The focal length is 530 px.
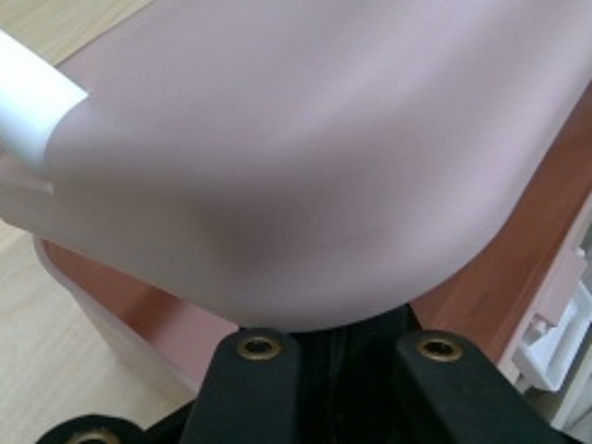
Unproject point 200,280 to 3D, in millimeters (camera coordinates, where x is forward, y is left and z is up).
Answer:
(92, 17, -10)

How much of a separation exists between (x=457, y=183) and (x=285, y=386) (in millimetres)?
42

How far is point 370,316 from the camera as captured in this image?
86 mm

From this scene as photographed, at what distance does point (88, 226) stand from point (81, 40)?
0.309m

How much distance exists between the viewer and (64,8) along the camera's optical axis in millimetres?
390

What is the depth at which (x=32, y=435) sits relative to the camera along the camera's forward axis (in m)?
0.252

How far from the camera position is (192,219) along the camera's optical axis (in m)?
0.083

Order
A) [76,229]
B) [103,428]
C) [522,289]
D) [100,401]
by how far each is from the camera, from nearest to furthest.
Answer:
[103,428] → [76,229] → [522,289] → [100,401]

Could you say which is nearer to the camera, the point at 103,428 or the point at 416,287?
the point at 103,428

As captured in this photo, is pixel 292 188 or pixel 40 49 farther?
pixel 40 49

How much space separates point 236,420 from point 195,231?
3.4cm

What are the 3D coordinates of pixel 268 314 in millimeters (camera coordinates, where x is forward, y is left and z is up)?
(86, 5, -15)

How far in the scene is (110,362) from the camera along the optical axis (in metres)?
0.275

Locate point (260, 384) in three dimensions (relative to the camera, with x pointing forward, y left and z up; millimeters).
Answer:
(67, 5, -21)

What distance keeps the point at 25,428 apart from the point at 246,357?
237mm

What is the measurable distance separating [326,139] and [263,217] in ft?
0.048

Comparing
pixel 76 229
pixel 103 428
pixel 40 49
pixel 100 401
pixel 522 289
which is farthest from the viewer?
pixel 40 49

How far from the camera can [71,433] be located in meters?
0.060

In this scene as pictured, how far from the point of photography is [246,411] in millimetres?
62

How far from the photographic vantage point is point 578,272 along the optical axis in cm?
20.0

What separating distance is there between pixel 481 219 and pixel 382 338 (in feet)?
0.082

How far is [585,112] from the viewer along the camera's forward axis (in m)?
0.253

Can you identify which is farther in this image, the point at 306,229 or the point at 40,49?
the point at 40,49
